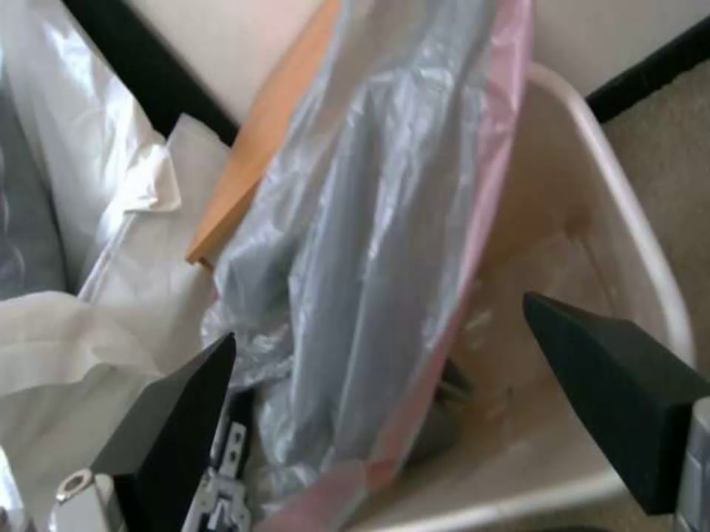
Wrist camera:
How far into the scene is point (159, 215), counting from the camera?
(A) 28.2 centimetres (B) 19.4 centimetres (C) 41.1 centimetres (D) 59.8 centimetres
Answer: D
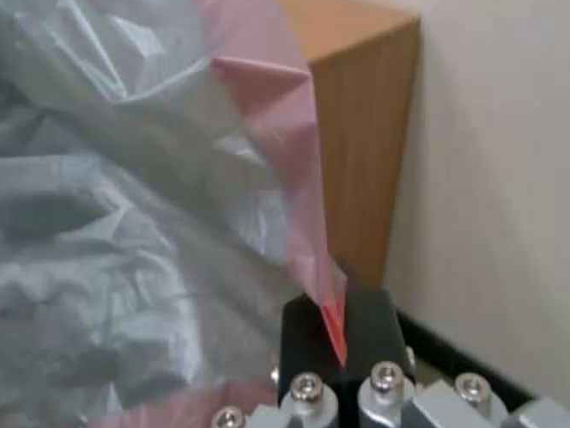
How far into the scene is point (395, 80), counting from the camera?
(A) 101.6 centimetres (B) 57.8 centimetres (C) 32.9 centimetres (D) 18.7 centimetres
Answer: B
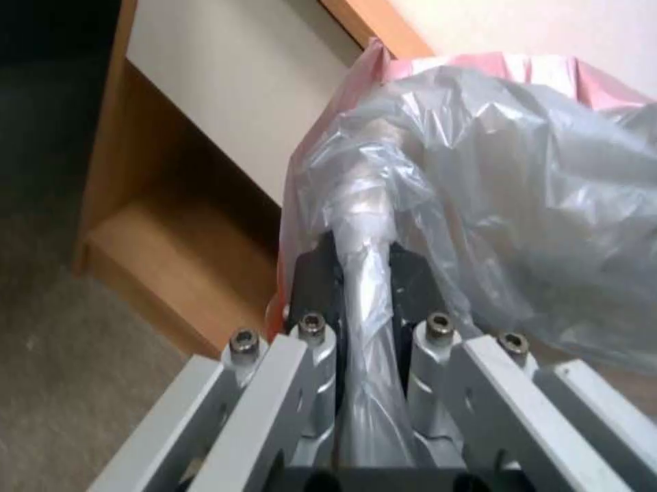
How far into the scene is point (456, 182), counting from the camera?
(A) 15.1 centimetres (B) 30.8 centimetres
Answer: A
